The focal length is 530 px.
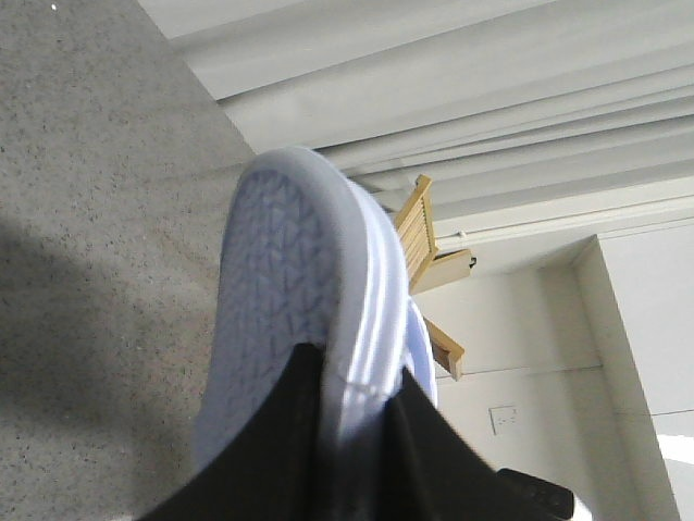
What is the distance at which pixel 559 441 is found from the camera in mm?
1687

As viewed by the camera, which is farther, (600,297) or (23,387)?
(600,297)

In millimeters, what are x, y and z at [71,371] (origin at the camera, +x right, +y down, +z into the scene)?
(-185, 74, 367)

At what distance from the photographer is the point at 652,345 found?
136.4 cm

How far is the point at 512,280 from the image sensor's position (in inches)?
70.30

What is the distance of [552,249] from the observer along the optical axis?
1.538 m

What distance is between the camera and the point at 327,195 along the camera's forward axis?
124 millimetres

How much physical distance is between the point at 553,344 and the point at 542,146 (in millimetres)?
927

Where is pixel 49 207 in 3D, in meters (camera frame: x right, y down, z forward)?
(-0.203, -0.036, 0.368)

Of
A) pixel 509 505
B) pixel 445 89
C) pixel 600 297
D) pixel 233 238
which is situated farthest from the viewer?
pixel 600 297

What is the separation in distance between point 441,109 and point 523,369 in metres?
1.177

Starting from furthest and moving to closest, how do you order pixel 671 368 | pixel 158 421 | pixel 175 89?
1. pixel 671 368
2. pixel 175 89
3. pixel 158 421

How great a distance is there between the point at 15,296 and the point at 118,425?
0.134 meters

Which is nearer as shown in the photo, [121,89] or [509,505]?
[509,505]

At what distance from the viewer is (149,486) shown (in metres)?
0.437

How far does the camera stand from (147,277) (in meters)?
0.478

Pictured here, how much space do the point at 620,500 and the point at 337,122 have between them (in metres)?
1.472

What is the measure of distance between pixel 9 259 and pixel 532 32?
0.630m

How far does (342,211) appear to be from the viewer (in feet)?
0.383

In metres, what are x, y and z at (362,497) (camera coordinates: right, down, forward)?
(0.003, 0.039, 0.091)

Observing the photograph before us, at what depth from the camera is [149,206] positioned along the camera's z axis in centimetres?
50.1

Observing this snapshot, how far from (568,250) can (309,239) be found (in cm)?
155.9

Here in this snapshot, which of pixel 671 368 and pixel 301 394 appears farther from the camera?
pixel 671 368
